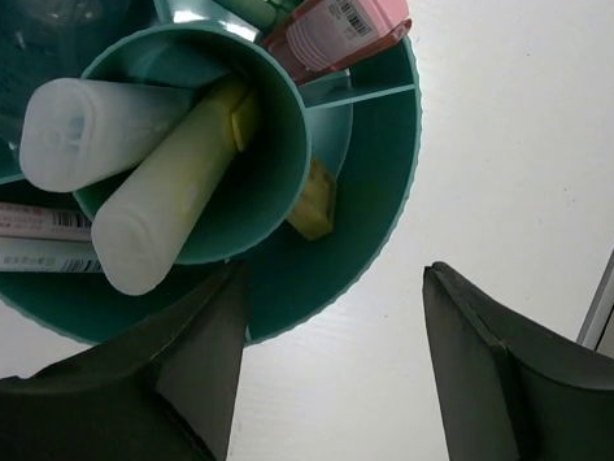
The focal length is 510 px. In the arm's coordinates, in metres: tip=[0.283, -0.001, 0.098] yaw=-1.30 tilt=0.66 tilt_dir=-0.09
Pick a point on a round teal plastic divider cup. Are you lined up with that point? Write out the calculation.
Round teal plastic divider cup: at (256, 196)
Spot straight below the gripper: (299, 218)
Offset right in the image ≈ -0.019 m
Offset up in the image ≈ 0.017 m
Image right, in the arm's axes = (cos(yaw), sin(yaw)) = (cos(-1.30), sin(-1.30)) = (0.267, -0.964)
Image up, in the arm's axes = (-sin(yaw), cos(yaw)) = (0.964, 0.267)
Move = offset right · image right + offset up · image up = -0.019 · (0.267, -0.964) + 0.017 · (0.964, 0.267) = (0.011, 0.023) m
Target = tip + move = (0.283, -0.001) + (0.011, 0.023) = (0.294, 0.022) m
Distance to move = √(0.011² + 0.023²) = 0.025 m
Lined up (within 0.02 m)? 0.025 ≥ 0.02, so no
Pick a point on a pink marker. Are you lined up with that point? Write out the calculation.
Pink marker: at (355, 16)
Spot straight below the gripper: (299, 218)
Offset right in the image ≈ 0.008 m
Offset up in the image ≈ 0.071 m
Image right, in the arm's axes = (cos(yaw), sin(yaw)) = (cos(-1.30), sin(-1.30)) = (0.267, -0.964)
Image up, in the arm's axes = (-sin(yaw), cos(yaw)) = (0.964, 0.267)
Move = offset right · image right + offset up · image up = 0.008 · (0.267, -0.964) + 0.071 · (0.964, 0.267) = (0.071, 0.011) m
Target = tip + move = (0.283, -0.001) + (0.071, 0.011) = (0.354, 0.010) m
Distance to move = √(0.071² + 0.011²) = 0.072 m
Lined up (within 0.02 m)? 0.072 ≥ 0.02, so no
